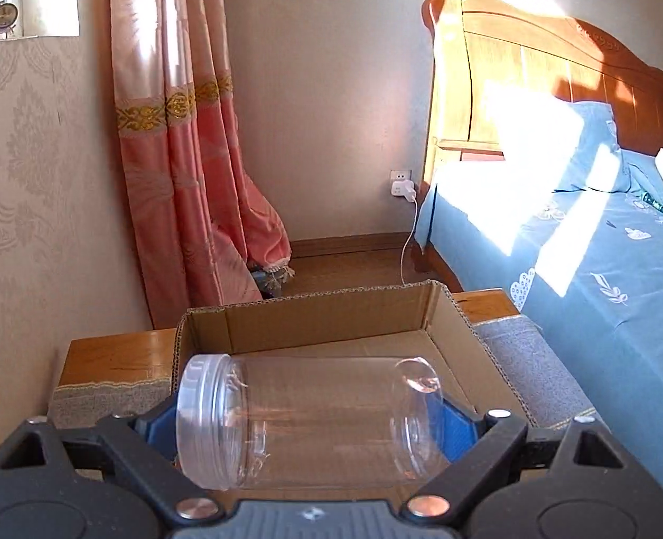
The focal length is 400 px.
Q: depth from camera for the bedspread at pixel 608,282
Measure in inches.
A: 28.9 inches
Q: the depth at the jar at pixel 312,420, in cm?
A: 12.5 centimeters
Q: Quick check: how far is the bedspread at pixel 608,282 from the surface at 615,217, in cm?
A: 47.7 centimeters
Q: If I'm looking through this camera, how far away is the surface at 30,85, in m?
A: 0.328 meters
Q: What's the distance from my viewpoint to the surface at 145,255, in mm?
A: 807 millimeters
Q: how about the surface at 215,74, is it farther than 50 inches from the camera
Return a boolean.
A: False
